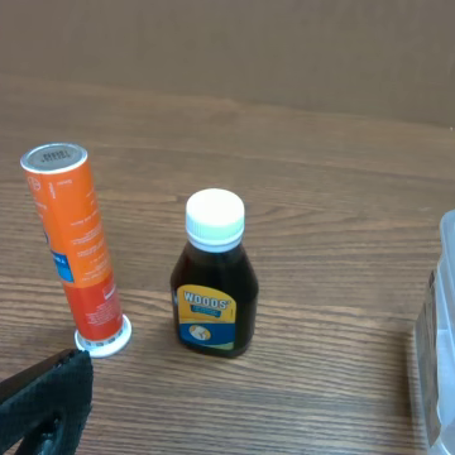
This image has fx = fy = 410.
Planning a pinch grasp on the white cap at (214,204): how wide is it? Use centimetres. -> Approx. 2.9 cm.
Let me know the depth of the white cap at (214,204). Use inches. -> Approx. 8.2 in.
